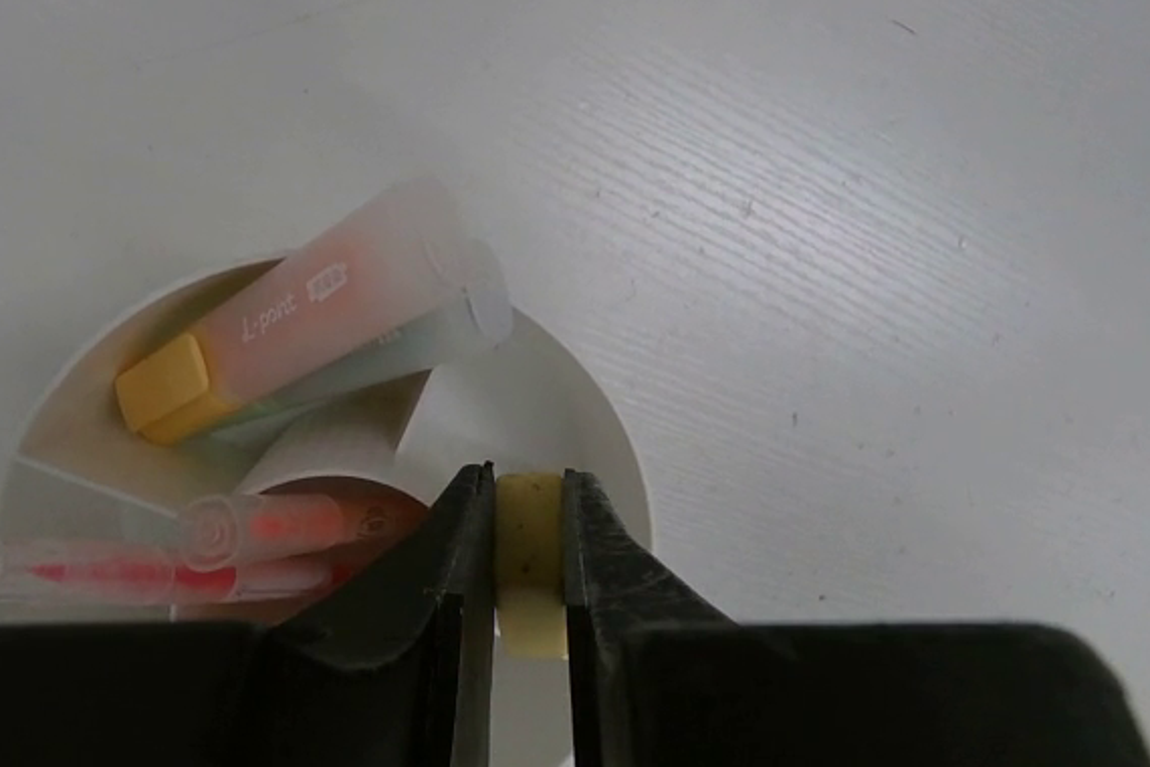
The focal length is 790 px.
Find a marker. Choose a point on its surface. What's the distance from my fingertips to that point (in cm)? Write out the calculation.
Where the fingertips would meet: at (535, 485), depth ≈ 14.9 cm
Marker: at (388, 265), depth ≈ 14.5 cm
Ahead = object depth − fingertip depth = 14.5 − 14.9 = -0.4 cm
Right of the fingertips ≈ -2.7 cm
Down from the fingertips ≈ -4.1 cm
Distance = √(ahead² + right² + down²) = √((-0.4)² + (-2.7)² + (-4.1)²) = 4.9 cm
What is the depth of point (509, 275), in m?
0.266
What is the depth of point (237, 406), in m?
0.181
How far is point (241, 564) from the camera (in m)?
0.139
